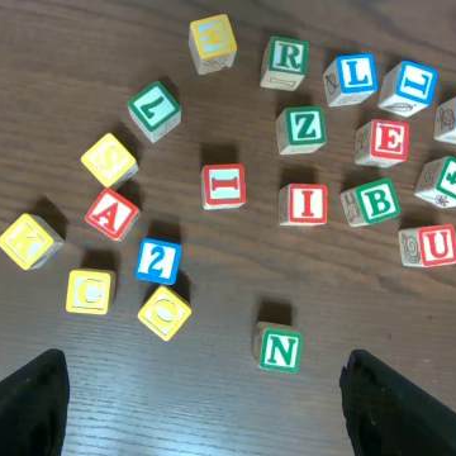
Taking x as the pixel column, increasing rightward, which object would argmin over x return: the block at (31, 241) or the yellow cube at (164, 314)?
the block

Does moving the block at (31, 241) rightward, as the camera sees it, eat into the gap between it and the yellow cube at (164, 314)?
yes

